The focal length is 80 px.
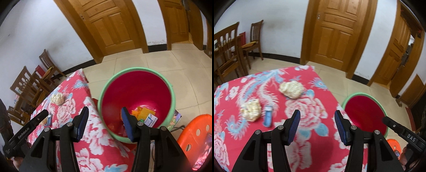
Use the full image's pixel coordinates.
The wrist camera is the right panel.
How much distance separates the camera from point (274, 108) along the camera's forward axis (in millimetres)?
208

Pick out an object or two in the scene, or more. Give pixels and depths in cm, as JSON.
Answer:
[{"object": "red floral tablecloth", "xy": [312, 149], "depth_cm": 15.1}, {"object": "small blue tube", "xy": [267, 117], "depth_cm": 17.4}]

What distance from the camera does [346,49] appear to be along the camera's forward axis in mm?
1267

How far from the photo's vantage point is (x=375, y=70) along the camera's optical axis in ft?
3.76

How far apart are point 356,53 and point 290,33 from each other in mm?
1147

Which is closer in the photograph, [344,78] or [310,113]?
[310,113]

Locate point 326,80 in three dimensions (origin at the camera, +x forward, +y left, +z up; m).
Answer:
(1.260, -0.137, 0.151)

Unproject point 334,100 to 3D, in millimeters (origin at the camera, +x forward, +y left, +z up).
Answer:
(271, -56, -32)

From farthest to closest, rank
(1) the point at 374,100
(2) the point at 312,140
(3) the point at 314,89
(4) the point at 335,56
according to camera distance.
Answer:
(4) the point at 335,56, (1) the point at 374,100, (3) the point at 314,89, (2) the point at 312,140

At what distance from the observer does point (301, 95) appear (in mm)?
259

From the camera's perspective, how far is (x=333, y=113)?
23.3 centimetres

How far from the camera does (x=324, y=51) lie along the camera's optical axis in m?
1.40

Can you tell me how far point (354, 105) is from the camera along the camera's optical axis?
381 mm

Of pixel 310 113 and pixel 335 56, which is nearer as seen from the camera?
pixel 310 113

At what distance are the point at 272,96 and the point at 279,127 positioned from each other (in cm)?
19.4

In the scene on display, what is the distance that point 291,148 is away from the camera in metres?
0.14

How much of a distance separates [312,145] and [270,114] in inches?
5.22
